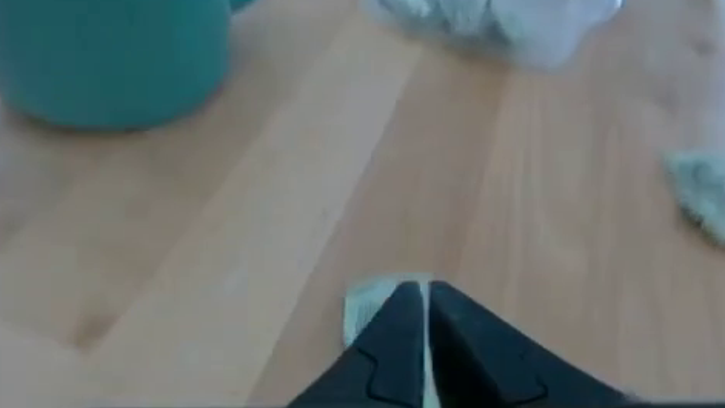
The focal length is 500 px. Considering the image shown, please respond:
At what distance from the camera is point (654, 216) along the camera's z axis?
0.699 ft

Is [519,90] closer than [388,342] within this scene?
No

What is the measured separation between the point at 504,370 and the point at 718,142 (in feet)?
0.860

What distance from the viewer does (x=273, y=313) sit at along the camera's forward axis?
0.160 meters

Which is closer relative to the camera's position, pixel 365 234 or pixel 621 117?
pixel 365 234

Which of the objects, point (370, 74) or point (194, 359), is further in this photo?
point (370, 74)

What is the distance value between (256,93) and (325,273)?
0.104 m

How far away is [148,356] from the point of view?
14.5 cm

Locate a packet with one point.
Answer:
(370, 305)

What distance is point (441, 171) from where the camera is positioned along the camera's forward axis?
0.702ft

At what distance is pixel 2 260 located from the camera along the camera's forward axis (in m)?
0.160

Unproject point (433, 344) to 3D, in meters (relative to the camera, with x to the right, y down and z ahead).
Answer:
(0.013, 0.026, 0.093)

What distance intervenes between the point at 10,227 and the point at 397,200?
13.6cm

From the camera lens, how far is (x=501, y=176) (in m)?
0.217

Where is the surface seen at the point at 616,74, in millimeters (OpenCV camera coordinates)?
(150, -76, 290)

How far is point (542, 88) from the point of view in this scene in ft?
0.881

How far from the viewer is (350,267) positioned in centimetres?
17.6

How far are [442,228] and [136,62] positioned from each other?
12.8cm
